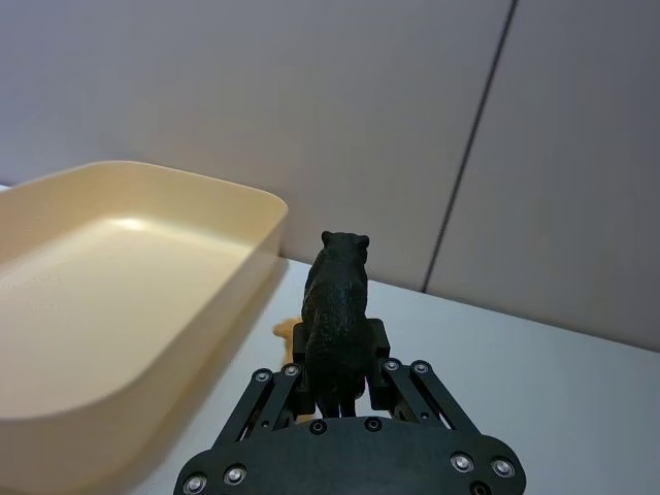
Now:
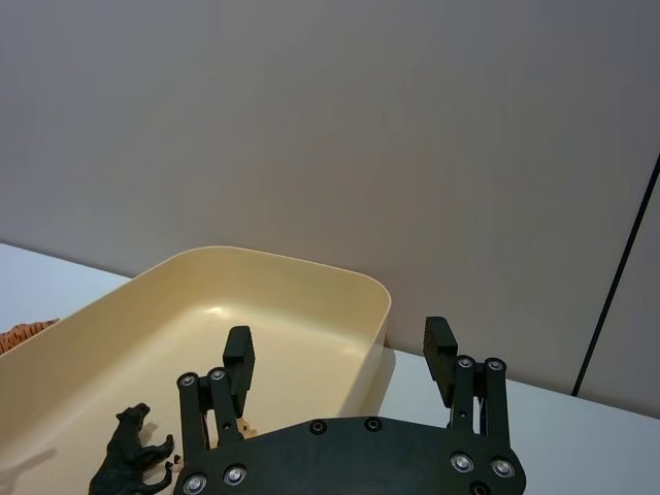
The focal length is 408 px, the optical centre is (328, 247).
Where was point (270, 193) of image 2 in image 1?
[182, 112]
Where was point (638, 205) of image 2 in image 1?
[465, 135]
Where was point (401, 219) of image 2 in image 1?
[296, 140]
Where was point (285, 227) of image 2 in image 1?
[194, 145]
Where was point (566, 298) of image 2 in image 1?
[418, 209]
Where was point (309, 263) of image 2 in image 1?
[216, 179]
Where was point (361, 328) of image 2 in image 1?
[259, 237]
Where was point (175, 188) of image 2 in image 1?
[85, 101]
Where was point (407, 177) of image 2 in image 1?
[302, 104]
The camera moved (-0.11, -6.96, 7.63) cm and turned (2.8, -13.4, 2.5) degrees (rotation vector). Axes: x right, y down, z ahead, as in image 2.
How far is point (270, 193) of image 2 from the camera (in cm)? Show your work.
In image 1: (182, 112)
Lens distortion: small
With the camera's turn undone = (182, 112) rotated by (-2.8, 13.4, -2.5) degrees = (279, 144)
Disparity in y = 144 - 193 = -49 px
Pixels from centre = 144 - 247 = -103 px
Depth = (focal length × move down - pixels from centre × move ahead) / disparity = (408 × (-6.96) - (-103) × 7.63) / (-49) = (-2839.68 - (-785.89)) / (-49) = -2053.79 / (-49) = 41.9 cm
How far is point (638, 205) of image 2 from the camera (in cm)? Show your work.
In image 1: (465, 135)
Lens distortion: small
With the camera's turn undone = (465, 135) rotated by (-2.8, 13.4, -2.5) degrees = (574, 136)
Disparity in y = 136 - 205 = -69 px
Pixels from centre = 136 - 247 = -111 px
Depth = (focal length × move down - pixels from centre × move ahead) / disparity = (408 × (-6.96) - (-111) × 7.63) / (-69) = (-2839.68 - (-846.93)) / (-69) = -1992.75 / (-69) = 28.9 cm
